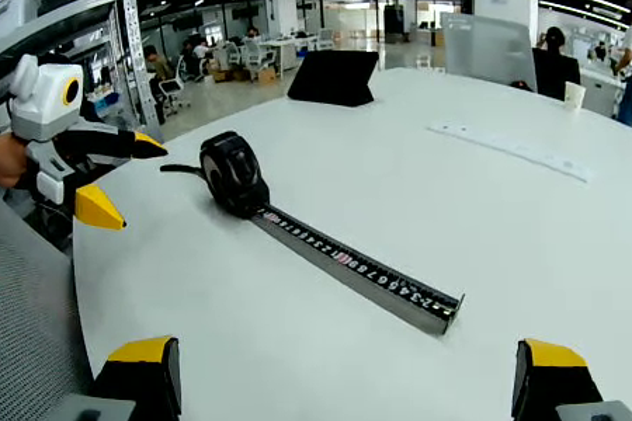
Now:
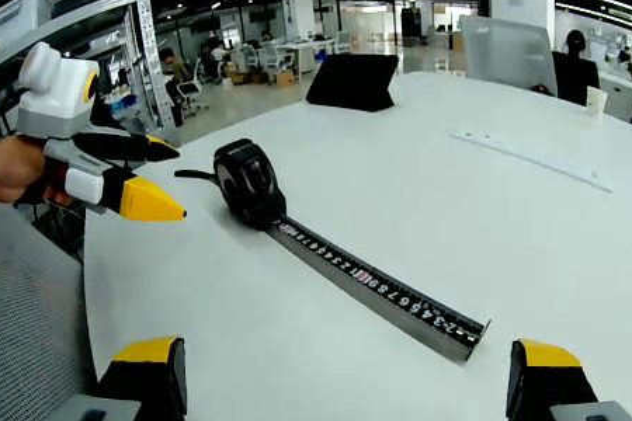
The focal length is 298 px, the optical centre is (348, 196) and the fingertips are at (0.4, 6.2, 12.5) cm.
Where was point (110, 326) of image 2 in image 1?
[100, 316]
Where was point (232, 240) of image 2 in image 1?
[217, 230]
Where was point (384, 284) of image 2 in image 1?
[363, 264]
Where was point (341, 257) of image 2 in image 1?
[323, 241]
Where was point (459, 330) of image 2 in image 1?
[435, 305]
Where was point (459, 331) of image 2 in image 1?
[436, 306]
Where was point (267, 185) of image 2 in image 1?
[251, 175]
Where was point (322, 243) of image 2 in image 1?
[304, 228]
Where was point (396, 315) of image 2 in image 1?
[375, 292]
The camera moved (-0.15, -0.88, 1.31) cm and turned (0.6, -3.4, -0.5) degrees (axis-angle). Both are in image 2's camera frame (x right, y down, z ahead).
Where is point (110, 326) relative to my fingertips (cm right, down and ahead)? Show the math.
Same point in image 1: (100, 316)
Lens distortion: too large to triangulate
Estimated depth: about 19.3 cm
Right of the camera: about -22.4 cm
Down from the camera: about 12.2 cm
Offset = (right, down, depth) - fingertips = (-22.4, 12.2, 19.3) - (0.4, 6.2, 12.5) = (-22.8, 6.0, 6.8) cm
Between the fingers? no
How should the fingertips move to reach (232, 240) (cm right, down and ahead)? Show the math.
Same point in image 1: (217, 230)
Lens distortion: small
Corrected for the turn = (217, 230) rotated by (-0.6, 3.4, 0.5) degrees = (237, 231)
Parallax in y = 231 - 240 = -9 px, too small to triangulate
Estimated depth: about 29.0 cm
Right of the camera: about -12.0 cm
Down from the camera: about 4.6 cm
Offset = (right, down, depth) - fingertips = (-12.0, 4.6, 29.0) - (0.4, 6.2, 12.5) = (-12.4, -1.6, 16.5) cm
Between the fingers? no
